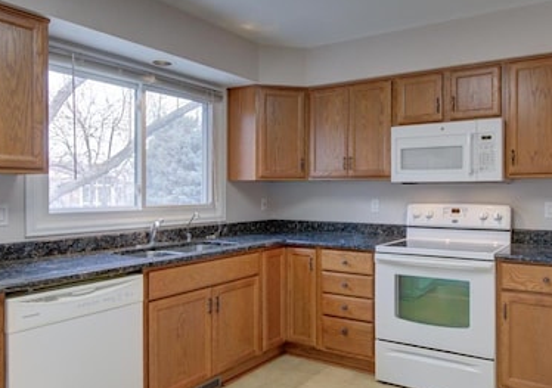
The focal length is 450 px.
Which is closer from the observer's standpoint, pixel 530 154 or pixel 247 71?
pixel 530 154

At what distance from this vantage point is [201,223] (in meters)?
3.54

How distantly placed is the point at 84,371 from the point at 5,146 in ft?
3.53

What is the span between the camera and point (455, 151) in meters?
2.86

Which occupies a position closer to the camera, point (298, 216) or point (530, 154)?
point (530, 154)

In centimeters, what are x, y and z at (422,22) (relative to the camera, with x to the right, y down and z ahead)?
(101, -117, 301)

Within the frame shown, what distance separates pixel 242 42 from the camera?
3.42m

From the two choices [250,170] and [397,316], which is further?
[250,170]

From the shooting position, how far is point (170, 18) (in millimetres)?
2879

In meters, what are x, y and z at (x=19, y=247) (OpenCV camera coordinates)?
(-1.31, 0.28, 2.52)

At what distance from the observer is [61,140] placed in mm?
2791

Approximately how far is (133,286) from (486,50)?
8.27ft

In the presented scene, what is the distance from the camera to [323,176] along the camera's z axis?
358 centimetres

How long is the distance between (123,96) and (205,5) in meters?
0.80

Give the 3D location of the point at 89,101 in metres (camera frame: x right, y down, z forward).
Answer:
(-1.11, -0.56, 2.91)

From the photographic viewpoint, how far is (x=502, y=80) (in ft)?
8.97

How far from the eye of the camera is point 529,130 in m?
2.62

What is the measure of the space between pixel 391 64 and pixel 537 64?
976mm

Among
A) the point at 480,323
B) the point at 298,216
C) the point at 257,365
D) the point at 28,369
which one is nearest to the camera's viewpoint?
the point at 28,369

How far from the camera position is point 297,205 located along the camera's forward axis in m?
4.08

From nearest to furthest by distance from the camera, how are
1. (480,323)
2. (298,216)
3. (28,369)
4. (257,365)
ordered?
(28,369)
(480,323)
(257,365)
(298,216)

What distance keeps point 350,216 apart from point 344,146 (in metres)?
0.64

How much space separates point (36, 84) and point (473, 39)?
251cm
